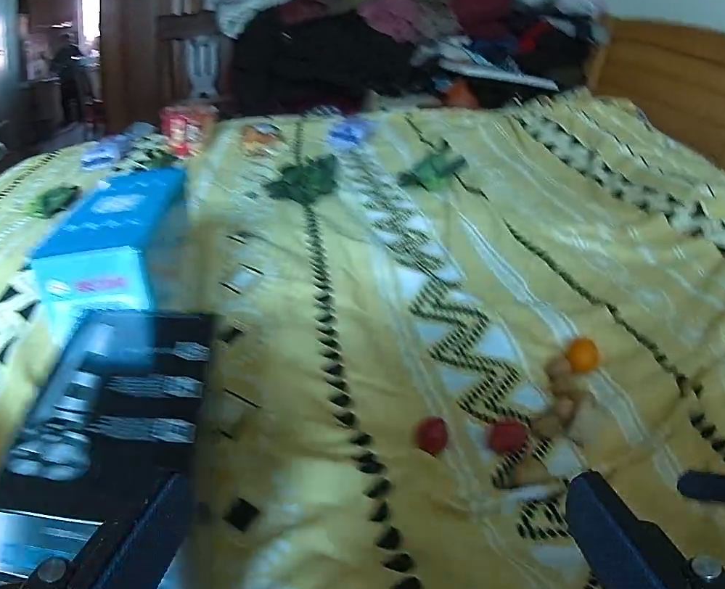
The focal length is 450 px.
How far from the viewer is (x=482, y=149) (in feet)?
3.504

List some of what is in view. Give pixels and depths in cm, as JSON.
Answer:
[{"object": "orange fruit", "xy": [583, 355], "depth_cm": 38.2}, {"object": "blue box", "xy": [117, 241], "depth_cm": 24.8}, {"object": "black box", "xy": [124, 401], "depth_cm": 18.8}, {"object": "tomatoes", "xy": [432, 435], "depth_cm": 30.6}, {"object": "red tin", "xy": [187, 129], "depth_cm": 92.1}]

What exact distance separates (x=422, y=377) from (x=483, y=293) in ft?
0.543

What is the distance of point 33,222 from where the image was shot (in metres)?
0.643

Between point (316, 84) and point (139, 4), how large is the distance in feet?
3.445

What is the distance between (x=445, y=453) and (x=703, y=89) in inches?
50.14

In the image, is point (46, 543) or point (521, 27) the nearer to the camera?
point (46, 543)

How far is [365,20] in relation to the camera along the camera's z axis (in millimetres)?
1370

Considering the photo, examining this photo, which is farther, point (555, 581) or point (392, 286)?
point (392, 286)

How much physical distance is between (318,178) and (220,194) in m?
0.175

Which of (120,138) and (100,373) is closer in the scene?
(100,373)

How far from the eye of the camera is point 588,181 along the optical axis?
33.44 inches

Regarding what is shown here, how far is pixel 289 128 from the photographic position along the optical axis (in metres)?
1.157

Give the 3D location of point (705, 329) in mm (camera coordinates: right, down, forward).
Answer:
(405, 29, 415)

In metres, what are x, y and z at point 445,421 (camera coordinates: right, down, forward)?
(0.064, 0.097, 0.329)

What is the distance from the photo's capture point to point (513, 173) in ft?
3.051

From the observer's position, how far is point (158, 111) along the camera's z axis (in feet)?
5.908

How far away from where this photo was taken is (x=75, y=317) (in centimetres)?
25.3
